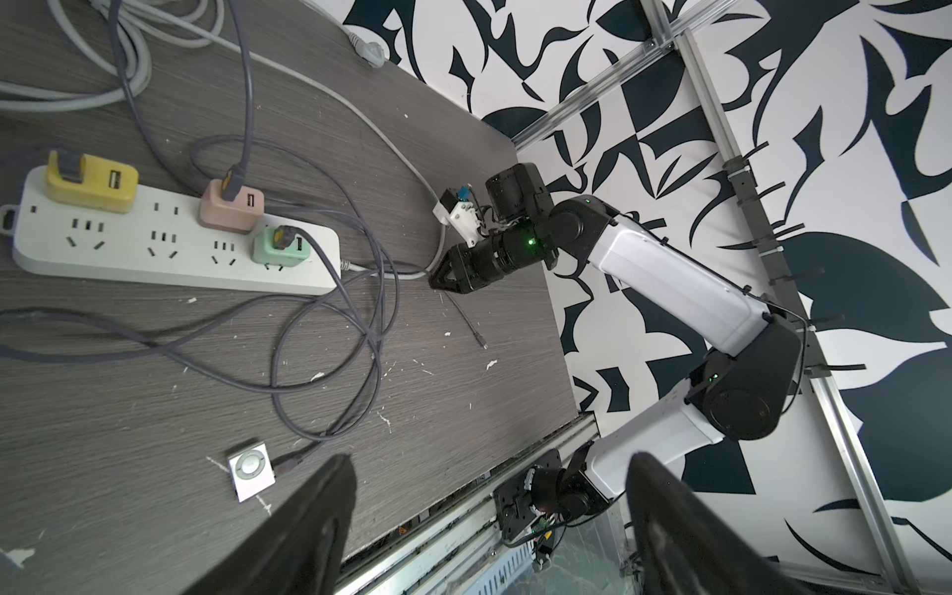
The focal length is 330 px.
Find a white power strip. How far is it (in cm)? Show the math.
Location: (150, 244)
Endpoints: (161, 283), (178, 194)
Size in the image = sqrt((178 - 161)**2 + (283 - 194)**2) = 91 px
Real size ~ 7.7 cm
Depth = focal length * real size / size in the image = 330 * 7.7 / 91 = 27.9 cm
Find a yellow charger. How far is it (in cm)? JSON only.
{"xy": [94, 182], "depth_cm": 22.6}
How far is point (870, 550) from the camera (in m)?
0.55
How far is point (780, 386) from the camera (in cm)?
32.1
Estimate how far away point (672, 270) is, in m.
0.36
